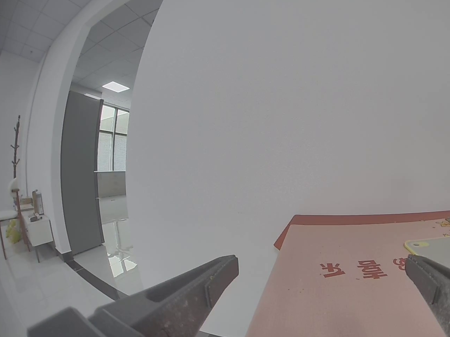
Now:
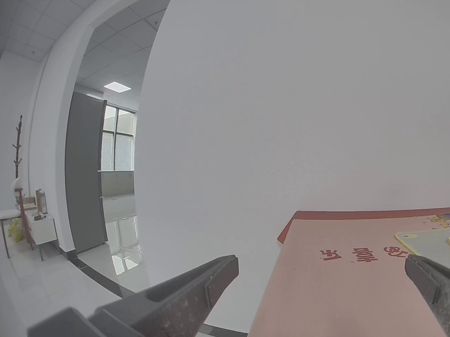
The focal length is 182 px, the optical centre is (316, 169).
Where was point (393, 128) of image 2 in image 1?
[398, 126]
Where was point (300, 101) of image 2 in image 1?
[299, 97]
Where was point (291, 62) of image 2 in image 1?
[290, 55]
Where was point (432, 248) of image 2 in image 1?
[446, 259]
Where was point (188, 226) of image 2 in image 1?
[181, 230]
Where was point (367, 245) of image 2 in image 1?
[374, 257]
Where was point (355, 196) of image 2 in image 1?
[358, 199]
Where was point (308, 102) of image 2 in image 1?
[307, 98]
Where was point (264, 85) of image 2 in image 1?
[260, 80]
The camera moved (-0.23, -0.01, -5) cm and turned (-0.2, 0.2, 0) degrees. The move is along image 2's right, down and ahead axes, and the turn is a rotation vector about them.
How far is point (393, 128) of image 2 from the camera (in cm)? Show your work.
Match in image 1: (398, 126)
Lens distortion: too large to triangulate
Depth by eye ≈ 70.0 cm
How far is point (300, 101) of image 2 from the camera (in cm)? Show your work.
Match in image 1: (299, 97)
Lens distortion: small
Corrected for the turn = (299, 97) rotated by (0.2, -0.2, 0) degrees = (298, 96)
Shift in y = 96 - 101 = -5 px, too small to triangulate
Depth by eye ≈ 69.0 cm
